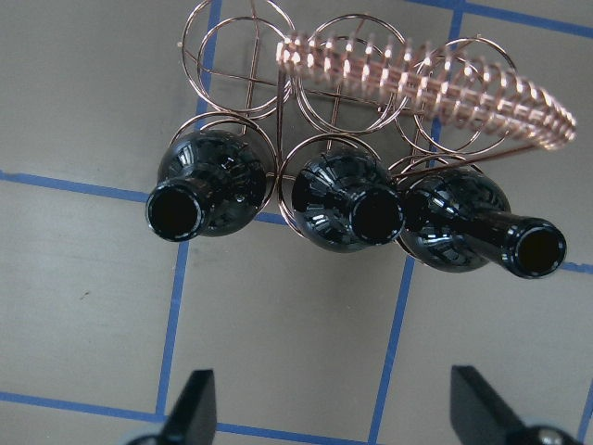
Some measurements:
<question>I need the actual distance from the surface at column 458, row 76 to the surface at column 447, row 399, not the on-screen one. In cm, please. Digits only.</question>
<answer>44.9</answer>
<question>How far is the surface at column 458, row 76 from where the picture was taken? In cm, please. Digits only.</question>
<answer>12.1</answer>
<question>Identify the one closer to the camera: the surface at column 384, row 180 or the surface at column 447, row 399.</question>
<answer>surface at column 384, row 180</answer>
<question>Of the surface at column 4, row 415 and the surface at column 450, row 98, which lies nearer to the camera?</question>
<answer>surface at column 450, row 98</answer>
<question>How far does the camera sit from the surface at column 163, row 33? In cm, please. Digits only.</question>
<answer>41.8</answer>
